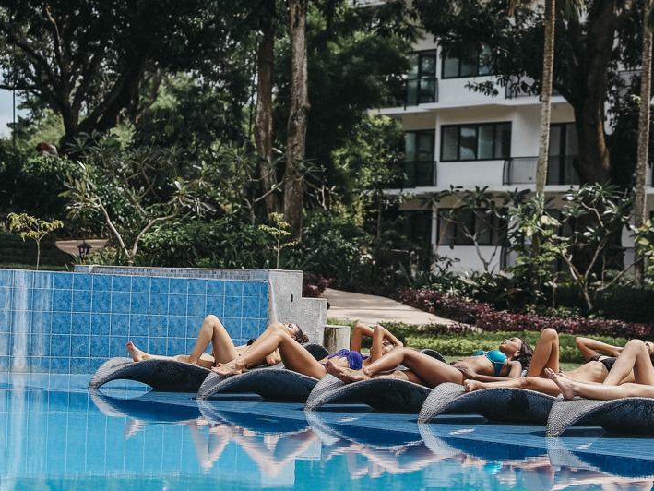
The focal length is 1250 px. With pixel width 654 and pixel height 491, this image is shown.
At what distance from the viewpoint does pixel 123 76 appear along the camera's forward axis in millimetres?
42421

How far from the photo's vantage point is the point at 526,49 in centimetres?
3511

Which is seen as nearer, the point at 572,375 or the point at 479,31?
the point at 572,375

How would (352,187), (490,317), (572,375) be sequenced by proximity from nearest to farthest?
1. (572,375)
2. (490,317)
3. (352,187)

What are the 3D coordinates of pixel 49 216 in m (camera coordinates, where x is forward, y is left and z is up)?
(40.44, 8.86, 0.93)

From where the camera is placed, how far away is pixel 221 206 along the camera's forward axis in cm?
2918

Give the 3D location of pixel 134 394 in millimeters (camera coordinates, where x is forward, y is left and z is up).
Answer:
(13641, 2078, -1607)

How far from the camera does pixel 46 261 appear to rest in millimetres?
33018

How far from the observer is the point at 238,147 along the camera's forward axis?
1463 inches

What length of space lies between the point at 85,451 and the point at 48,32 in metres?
37.9

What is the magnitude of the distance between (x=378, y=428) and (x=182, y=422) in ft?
5.45

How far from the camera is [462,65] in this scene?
46.1 metres

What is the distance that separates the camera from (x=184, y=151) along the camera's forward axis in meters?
31.2

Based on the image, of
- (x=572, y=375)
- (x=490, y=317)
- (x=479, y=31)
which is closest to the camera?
(x=572, y=375)

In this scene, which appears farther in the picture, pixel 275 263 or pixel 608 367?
pixel 275 263

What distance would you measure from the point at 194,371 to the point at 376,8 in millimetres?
27469

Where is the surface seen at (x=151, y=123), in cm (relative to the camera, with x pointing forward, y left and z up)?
(3986, 553, 386)

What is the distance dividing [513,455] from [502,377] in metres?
2.46

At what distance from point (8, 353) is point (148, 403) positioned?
4.38 m

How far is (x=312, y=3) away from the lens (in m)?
37.0

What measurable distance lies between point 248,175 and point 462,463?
21809mm

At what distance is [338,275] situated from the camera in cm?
3130

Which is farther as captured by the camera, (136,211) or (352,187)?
(352,187)
